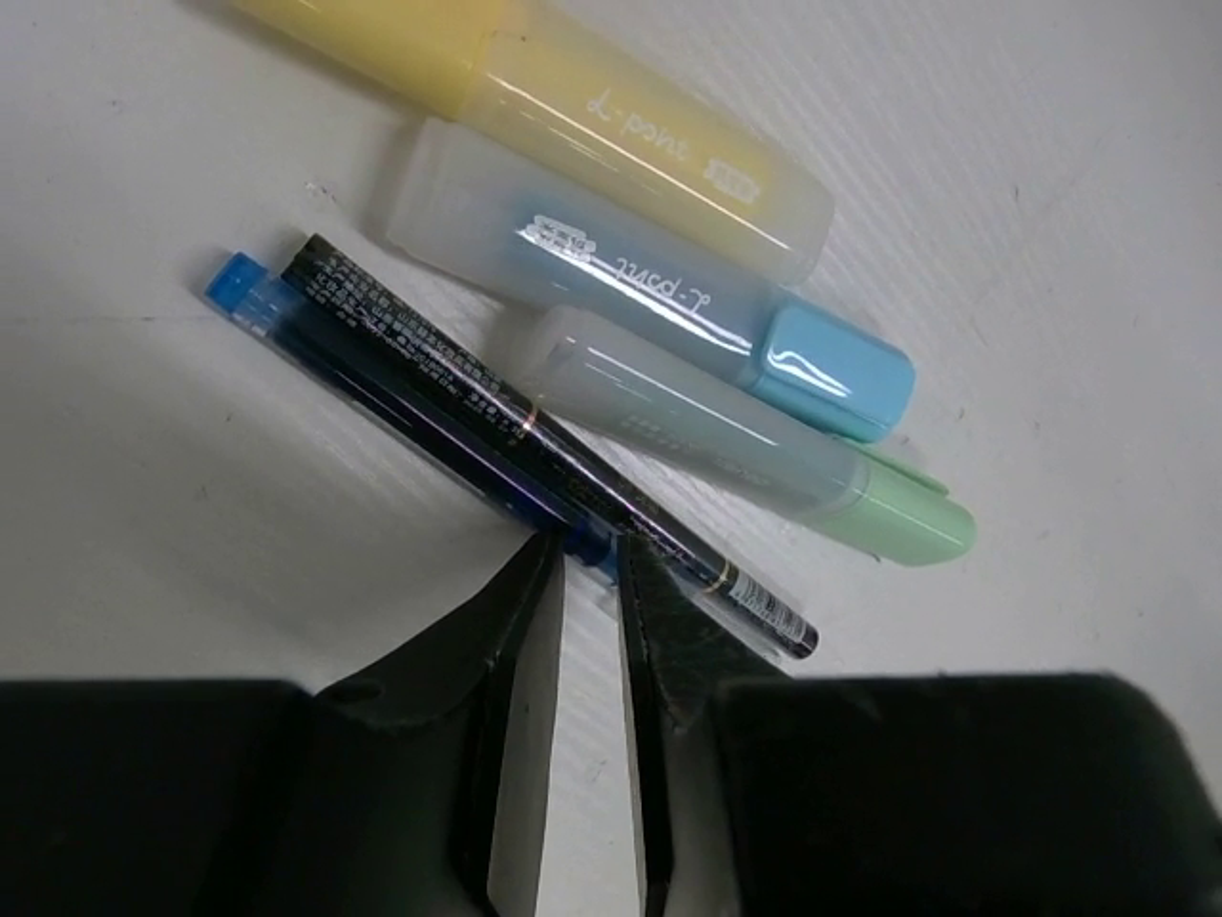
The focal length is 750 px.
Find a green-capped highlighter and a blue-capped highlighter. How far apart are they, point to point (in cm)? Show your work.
Green-capped highlighter: at (587, 371), depth: about 13.2 cm
Blue-capped highlighter: at (485, 214), depth: about 12.5 cm
Gap across the image: about 3.0 cm
Depth gap = 13.2 - 12.5 = 0.7 cm
Distance = sqrt(gap across the image^2 + depth gap^2) = sqrt(3.0^2 + 0.7^2) = 3.1 cm
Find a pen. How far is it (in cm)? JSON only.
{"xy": [440, 371], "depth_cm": 13.2}
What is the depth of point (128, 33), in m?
0.110
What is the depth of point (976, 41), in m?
0.174
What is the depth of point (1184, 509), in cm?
24.7
